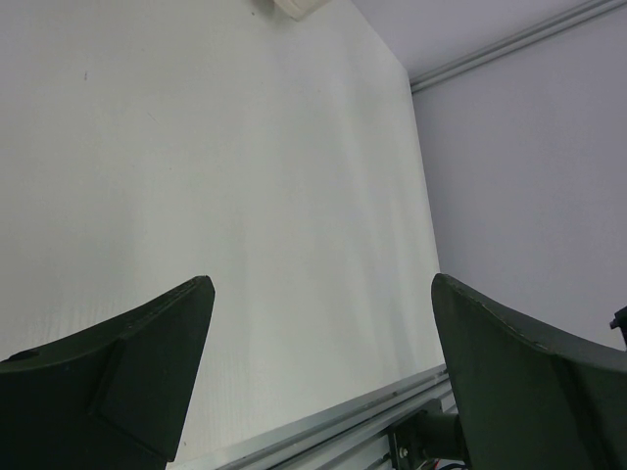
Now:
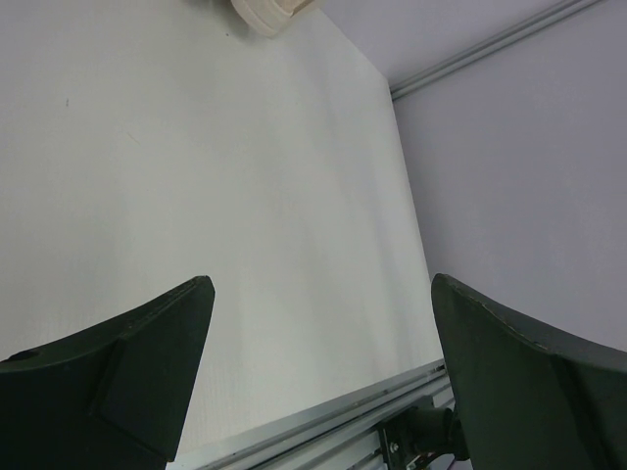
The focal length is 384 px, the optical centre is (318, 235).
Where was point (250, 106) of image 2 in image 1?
[273, 90]
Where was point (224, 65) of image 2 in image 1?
[249, 45]
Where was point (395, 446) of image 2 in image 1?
[404, 452]
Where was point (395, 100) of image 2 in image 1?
[414, 93]
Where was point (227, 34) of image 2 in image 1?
[253, 13]
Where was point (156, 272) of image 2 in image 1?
[172, 264]
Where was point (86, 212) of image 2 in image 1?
[102, 197]
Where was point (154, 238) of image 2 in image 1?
[171, 227]
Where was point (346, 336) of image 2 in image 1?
[359, 336]
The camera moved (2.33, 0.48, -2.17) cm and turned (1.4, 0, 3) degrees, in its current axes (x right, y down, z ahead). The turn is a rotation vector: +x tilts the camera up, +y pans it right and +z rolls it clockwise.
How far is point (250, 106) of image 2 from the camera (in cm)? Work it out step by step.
Same point in image 1: (273, 90)
Lens distortion: small
Without the rotation = (273, 90) rotated by (-1.4, 0, -3) degrees = (266, 103)
Parallax in x = 266 − 250 = 16 px
Pixels from centre = 266 − 318 = -52 px
Depth = (focal length × move right − pixels from centre × move ahead) ÷ parallax = (384 × 2.33 − (-52) × (-2.17)) ÷ 16 = (894.72 − 112.84) ÷ 16 = 781.88 ÷ 16 = 48.9 cm
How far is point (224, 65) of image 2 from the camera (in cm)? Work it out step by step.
Same point in image 1: (249, 45)
Lens distortion: small
Without the rotation = (249, 45) rotated by (-1.4, 0, -3) degrees = (240, 60)
Parallax in x = 240 − 224 = 16 px
Pixels from centre = 240 − 318 = -78 px
Depth = (focal length × move right − pixels from centre × move ahead) ÷ parallax = (384 × 2.33 − (-78) × (-2.17)) ÷ 16 = (894.72 − 169.26) ÷ 16 = 725.46 ÷ 16 = 45.3 cm
